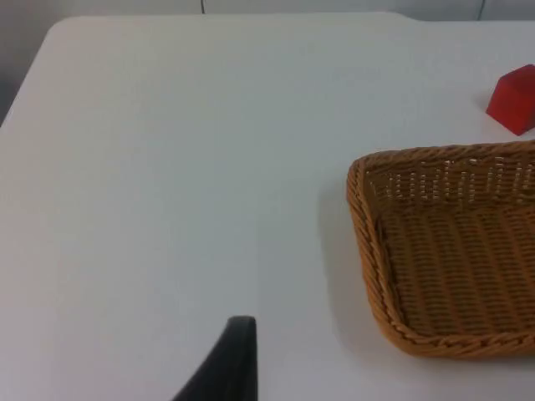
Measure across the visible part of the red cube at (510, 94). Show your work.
Actual size ~ 6.4 cm
Edges: (510, 72), (510, 131)
Apparent size = 131 - 72 = 59 px
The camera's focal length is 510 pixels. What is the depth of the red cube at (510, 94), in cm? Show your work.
Distance = focal length * actual size / apparent size = 510 * 6.4 / 59 = 55.3 cm
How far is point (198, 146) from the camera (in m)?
0.566
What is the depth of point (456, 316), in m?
0.420
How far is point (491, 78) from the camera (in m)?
0.636
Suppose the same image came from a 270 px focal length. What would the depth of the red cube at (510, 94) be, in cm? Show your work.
Distance = focal length * actual size / apparent size = 270 * 6.4 / 59 = 29.3 cm
